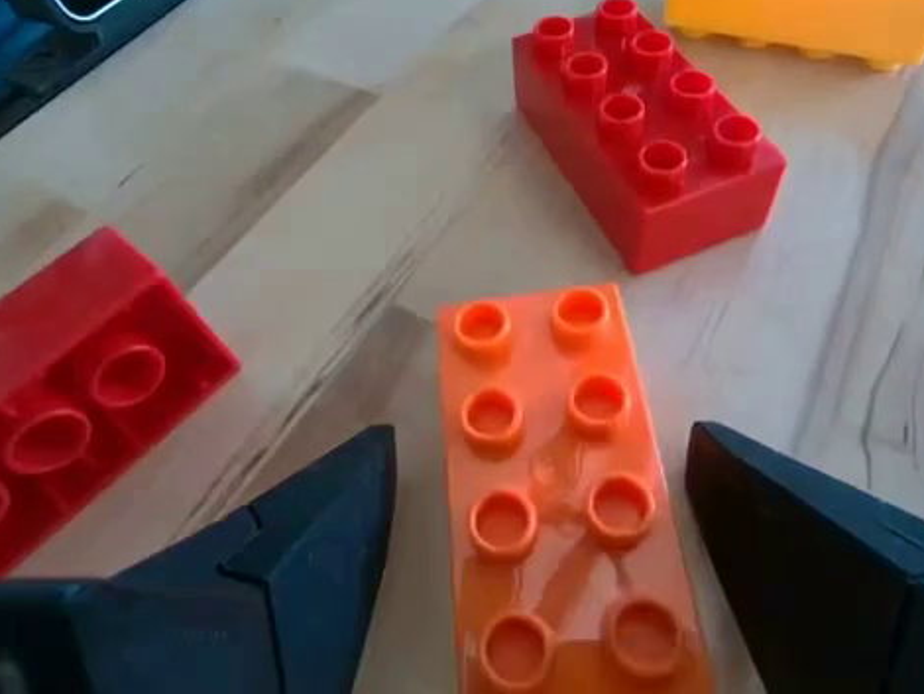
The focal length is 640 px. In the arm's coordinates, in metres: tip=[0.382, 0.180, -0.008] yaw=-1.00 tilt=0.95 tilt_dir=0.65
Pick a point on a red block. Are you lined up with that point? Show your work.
Red block: at (649, 115)
Going straight down, the gripper lands at: (553, 450)
Error right in the picture: about 0.023 m
Error up in the picture: about 0.066 m
Picture right, in the arm's axes = (cos(yaw), sin(yaw)) = (cos(-1.00), sin(-1.00)) = (0.540, -0.841)
Picture up, in the arm's axes = (-sin(yaw), cos(yaw)) = (0.841, 0.540)
Move = error right * picture right + error up * picture up = 0.023 * (0.540, -0.841) + 0.066 * (0.841, 0.540) = (0.068, 0.016) m
Goal = tip + move = (0.382, 0.180) + (0.068, 0.016) = (0.450, 0.196) m
Distance to move = sqrt(0.068^2 + 0.016^2) = 0.070 m
Lined up (within 0.02 m)? 0.070 >= 0.02, so no
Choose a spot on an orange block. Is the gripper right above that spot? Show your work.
Orange block: at (569, 486)
Going straight down, the gripper lands at: (553, 450)
Error right in the picture: about 0.002 m
Error up in the picture: about -0.012 m
Picture right, in the arm's axes = (cos(yaw), sin(yaw)) = (cos(-1.00), sin(-1.00)) = (0.540, -0.841)
Picture up, in the arm's axes = (-sin(yaw), cos(yaw)) = (0.841, 0.540)
Move = error right * picture right + error up * picture up = 0.002 * (0.540, -0.841) + (-0.012) * (0.841, 0.540) = (-0.009, -0.008) m
Goal = tip + move = (0.382, 0.180) + (-0.009, -0.008) = (0.373, 0.172) m
Distance to move = sqrt((-0.009)^2 + (-0.008)^2) = 0.012 m
Lined up (within 0.02 m)? 0.012 < 0.02, so yes
